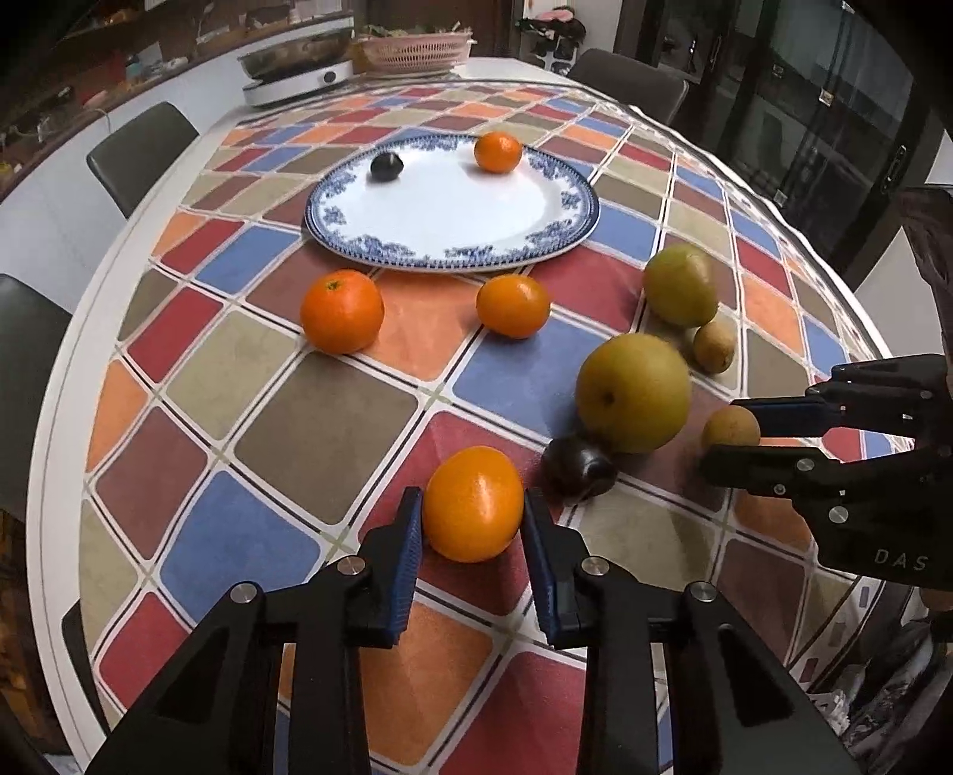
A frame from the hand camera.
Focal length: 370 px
Sweeping your eyes across the image from right to left, which do you reach first, the oval glossy orange fruit located at (475, 490) or the yellow fruit located at (633, 388)? The yellow fruit.
If the picture were reflected across its vertical centre line, is the oval glossy orange fruit located at (475, 490) then to the right or left of the yellow fruit located at (633, 388)? Right.
